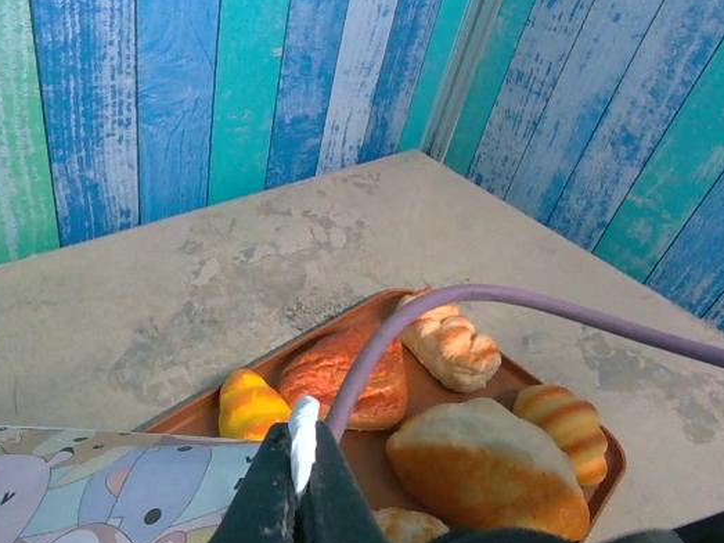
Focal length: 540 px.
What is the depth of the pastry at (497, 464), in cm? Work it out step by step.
Actual size ≈ 13.4 cm
Edge pixels: (387, 451), (573, 474)
Apparent size = √((573 - 387)² + (474 - 451)²) = 187 px
Depth = focal length · actual size / apparent size = 540 · 13.4 / 187 = 38.7 cm
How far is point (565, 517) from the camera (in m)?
0.38
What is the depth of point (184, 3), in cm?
53.7
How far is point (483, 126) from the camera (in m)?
0.89
